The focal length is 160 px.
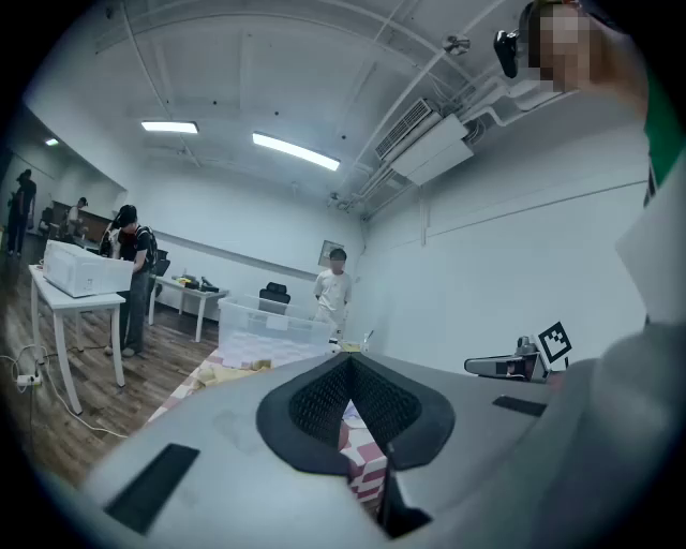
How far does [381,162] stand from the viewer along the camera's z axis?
7.378 ft

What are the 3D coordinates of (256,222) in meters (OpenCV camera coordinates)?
(-1.771, -1.031, 2.900)

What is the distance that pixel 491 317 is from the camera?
40.51 inches

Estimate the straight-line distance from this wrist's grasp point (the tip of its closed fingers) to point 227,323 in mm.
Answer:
828

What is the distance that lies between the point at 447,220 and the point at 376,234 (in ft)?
5.276

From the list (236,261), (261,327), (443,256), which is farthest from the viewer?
(236,261)

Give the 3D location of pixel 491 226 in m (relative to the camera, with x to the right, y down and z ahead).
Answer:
(1.333, -0.439, 1.164)

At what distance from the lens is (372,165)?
2321mm

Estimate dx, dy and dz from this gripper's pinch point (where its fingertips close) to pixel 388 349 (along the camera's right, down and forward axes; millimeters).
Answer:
(576, 978, 1977)

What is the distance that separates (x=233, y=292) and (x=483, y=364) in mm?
3568

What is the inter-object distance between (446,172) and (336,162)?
1.497 metres

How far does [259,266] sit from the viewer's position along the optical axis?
2.995 meters

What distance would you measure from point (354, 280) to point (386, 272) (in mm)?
1130

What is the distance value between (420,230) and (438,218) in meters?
0.305

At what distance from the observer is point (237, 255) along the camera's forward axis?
283.0 centimetres

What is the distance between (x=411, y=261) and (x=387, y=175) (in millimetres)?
1405

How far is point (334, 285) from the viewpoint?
196.5 centimetres

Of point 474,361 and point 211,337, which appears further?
point 211,337

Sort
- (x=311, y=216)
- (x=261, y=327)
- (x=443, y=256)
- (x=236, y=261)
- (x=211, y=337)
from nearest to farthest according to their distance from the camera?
(x=261, y=327) < (x=443, y=256) < (x=211, y=337) < (x=236, y=261) < (x=311, y=216)

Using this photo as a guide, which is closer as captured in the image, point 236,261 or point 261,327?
point 261,327

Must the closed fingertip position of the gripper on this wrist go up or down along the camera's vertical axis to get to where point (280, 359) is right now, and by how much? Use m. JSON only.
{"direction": "down", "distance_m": 0.394}

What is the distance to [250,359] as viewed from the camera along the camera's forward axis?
0.707 meters

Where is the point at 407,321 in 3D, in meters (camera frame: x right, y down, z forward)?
(0.771, 0.585, 1.917)

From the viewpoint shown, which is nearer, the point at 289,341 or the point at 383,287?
the point at 289,341

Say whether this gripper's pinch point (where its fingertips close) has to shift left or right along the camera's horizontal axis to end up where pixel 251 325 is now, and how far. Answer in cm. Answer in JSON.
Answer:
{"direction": "left", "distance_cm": 46.9}

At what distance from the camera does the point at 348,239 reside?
3.587 meters

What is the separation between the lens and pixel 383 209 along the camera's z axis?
3150mm
